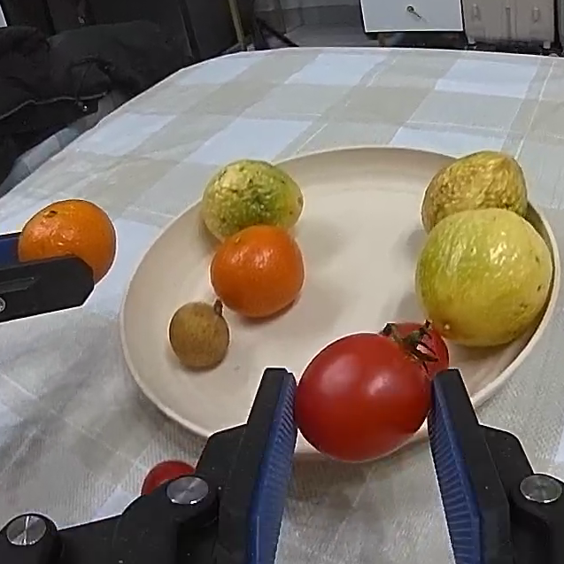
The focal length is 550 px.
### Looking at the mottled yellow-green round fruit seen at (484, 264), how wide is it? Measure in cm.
About 5.0 centimetres.

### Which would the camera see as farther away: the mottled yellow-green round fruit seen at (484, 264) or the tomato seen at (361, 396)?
The mottled yellow-green round fruit.

